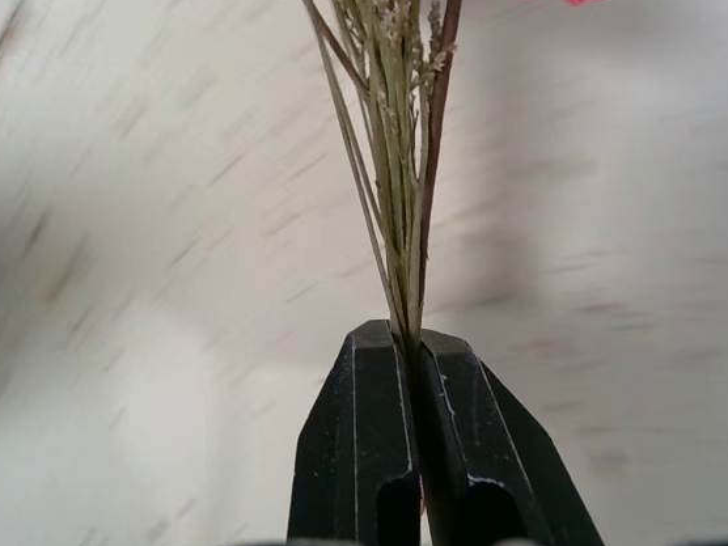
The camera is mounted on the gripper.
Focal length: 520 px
1. Is point (x=520, y=486) further back in the scene than point (x=248, y=368)? Write 1 for yes and 0 for no.
0
2. What depth does the camera see point (x=20, y=372) at?
about 14.9 cm
3. Point (x=417, y=464) and point (x=50, y=381): how much farther off is the second one?
about 8.6 cm
4. Seen from the camera, which is farther off, point (x=570, y=498) or point (x=237, y=45)?
point (x=237, y=45)
5. Give the 3D distance separating point (x=20, y=372) and point (x=237, y=45).
about 11.8 cm
